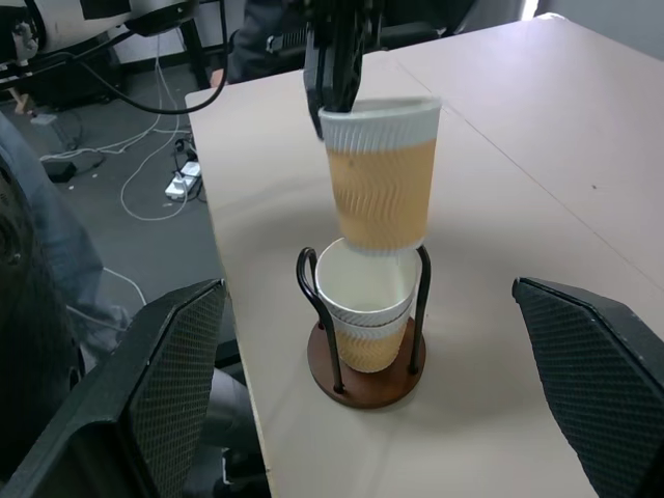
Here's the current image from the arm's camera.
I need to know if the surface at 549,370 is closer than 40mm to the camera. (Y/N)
N

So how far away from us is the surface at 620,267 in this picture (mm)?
394

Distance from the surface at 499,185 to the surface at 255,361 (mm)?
349

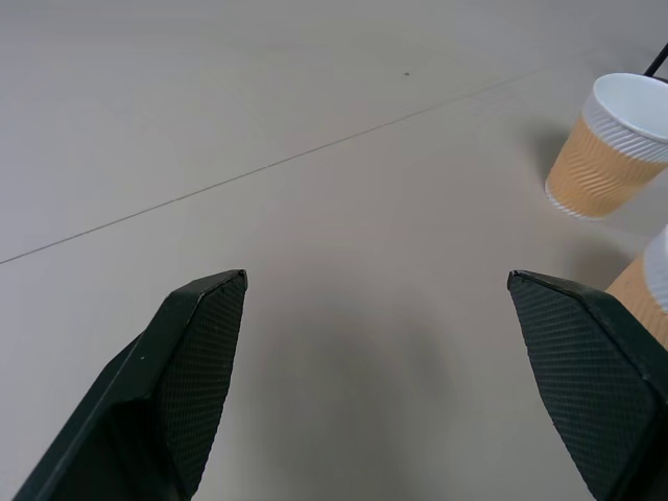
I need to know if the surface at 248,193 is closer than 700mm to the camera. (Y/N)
Y

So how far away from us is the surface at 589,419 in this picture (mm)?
71

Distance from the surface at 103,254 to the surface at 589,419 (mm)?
247

